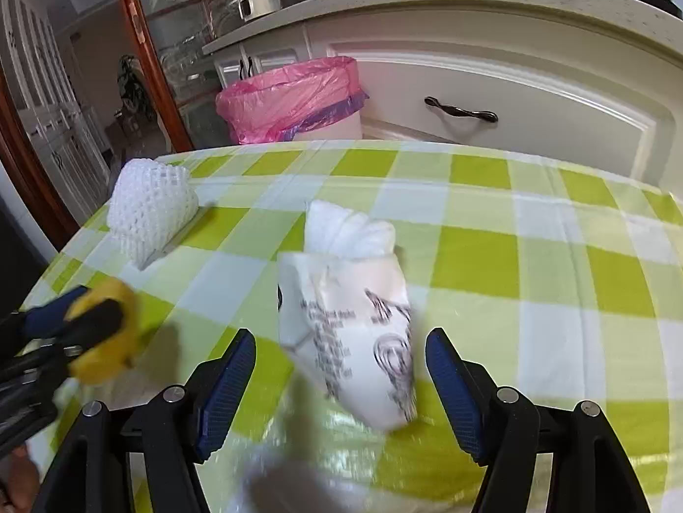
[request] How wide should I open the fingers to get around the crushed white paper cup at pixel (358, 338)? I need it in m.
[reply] 0.052 m.
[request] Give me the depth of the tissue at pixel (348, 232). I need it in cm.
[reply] 16.2 cm.
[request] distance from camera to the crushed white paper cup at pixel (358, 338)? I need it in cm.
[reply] 10.7 cm.
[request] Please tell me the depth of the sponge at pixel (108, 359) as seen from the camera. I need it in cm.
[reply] 12.4 cm.
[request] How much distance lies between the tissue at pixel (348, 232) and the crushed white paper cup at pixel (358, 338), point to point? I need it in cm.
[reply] 7.0 cm.
